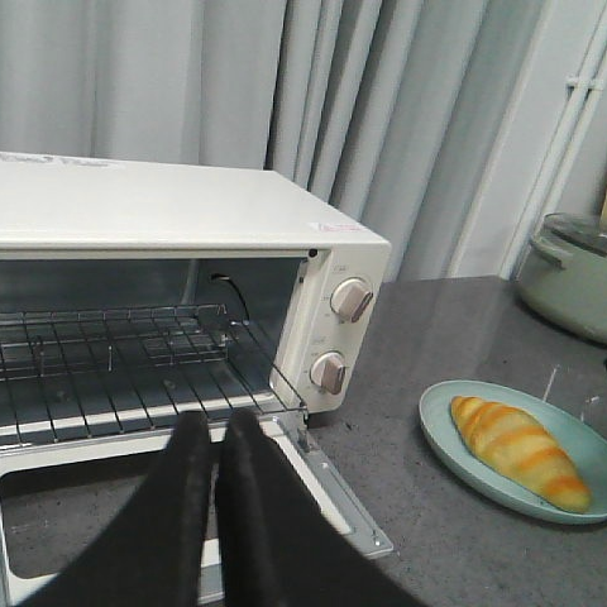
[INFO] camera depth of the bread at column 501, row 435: 58.5 centimetres
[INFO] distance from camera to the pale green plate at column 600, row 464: 60.6 centimetres
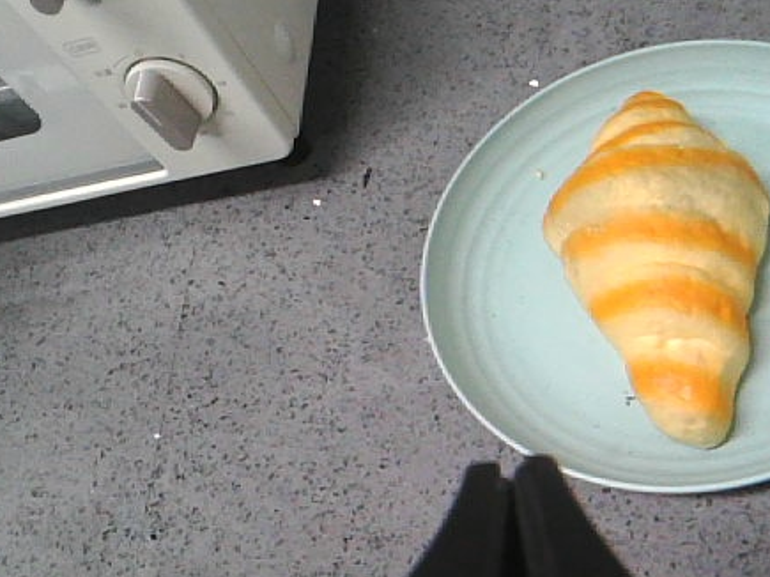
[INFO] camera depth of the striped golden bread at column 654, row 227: 30.4 centimetres
